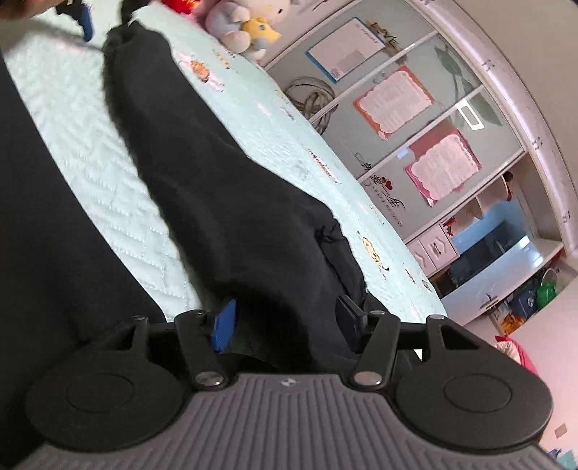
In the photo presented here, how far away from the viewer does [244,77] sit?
30.05 inches

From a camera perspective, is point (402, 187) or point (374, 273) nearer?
point (374, 273)

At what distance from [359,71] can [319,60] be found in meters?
0.364

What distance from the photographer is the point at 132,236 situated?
141 millimetres

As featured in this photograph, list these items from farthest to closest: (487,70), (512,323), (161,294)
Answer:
(512,323) → (487,70) → (161,294)

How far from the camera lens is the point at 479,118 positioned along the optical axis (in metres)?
1.775

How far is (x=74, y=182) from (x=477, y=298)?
122.90 inches

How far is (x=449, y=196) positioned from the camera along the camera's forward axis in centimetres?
203.9

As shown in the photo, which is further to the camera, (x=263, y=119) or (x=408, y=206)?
(x=408, y=206)

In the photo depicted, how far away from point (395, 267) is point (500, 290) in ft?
7.240

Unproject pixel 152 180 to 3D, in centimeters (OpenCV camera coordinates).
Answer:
(-9.6, -3.8, 16.8)

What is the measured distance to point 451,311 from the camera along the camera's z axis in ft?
8.270

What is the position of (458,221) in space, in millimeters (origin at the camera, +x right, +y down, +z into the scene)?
(1699, -142, 2351)

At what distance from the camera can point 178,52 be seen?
1.371ft

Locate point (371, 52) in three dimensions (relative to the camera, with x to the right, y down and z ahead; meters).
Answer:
(0.702, -1.595, 1.890)

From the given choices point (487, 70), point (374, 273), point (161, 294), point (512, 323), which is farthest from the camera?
point (512, 323)

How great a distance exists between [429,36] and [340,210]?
232.2 cm

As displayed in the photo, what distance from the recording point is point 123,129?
0.186 m

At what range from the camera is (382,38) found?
1814mm

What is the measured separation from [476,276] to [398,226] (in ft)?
5.277

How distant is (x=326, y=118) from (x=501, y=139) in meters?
1.639

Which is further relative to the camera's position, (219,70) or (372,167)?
(372,167)

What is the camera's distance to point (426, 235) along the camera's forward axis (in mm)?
2179
